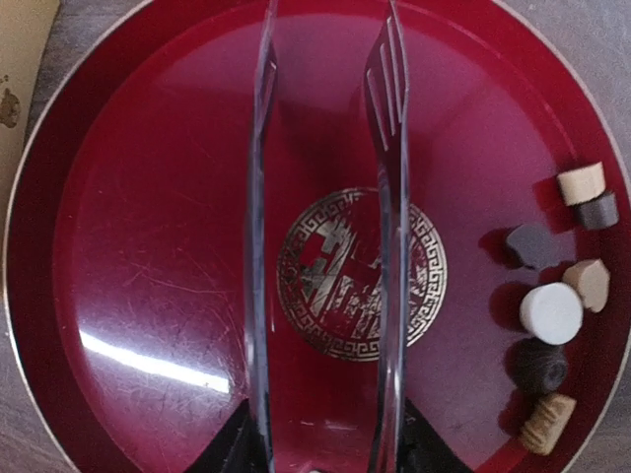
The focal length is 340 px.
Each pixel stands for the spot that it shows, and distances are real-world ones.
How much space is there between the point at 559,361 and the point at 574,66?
0.606 feet

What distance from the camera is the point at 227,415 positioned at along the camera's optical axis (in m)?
0.12

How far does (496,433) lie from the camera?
0.13m

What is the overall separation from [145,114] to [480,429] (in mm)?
214

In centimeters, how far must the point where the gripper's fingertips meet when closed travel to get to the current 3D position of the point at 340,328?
4.0

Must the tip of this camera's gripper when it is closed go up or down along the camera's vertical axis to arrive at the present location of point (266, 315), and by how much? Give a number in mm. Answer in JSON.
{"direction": "up", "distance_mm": 23}

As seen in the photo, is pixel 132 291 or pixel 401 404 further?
pixel 132 291

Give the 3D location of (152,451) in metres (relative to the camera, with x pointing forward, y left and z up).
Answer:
(0.116, 0.076, -0.098)

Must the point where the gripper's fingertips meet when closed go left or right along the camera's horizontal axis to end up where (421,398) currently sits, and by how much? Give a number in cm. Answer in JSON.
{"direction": "right", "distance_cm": 4.2}

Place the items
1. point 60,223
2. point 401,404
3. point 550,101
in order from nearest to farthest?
point 401,404, point 60,223, point 550,101

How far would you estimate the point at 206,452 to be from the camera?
61 mm

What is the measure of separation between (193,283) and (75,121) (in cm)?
9.1

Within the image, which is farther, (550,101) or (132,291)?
(550,101)

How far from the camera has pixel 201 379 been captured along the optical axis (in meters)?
0.12

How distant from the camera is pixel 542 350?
0.409 ft

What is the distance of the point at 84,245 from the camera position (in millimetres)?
120

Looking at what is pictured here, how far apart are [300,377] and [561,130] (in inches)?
7.21

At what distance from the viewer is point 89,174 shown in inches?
4.81

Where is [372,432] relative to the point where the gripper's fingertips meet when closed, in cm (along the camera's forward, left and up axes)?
(3.4, -2.1, -3.1)

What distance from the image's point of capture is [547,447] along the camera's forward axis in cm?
11.2

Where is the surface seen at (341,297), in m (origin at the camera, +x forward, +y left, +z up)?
(0.129, -0.008, -0.025)

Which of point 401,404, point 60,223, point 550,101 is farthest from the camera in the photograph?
point 550,101

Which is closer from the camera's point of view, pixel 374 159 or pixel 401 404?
pixel 401 404

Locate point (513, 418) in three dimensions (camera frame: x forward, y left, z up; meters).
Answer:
(0.133, -0.098, -0.094)

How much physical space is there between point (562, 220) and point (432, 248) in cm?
8.1

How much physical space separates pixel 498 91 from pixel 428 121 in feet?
0.16

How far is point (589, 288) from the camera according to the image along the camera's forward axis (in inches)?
4.90
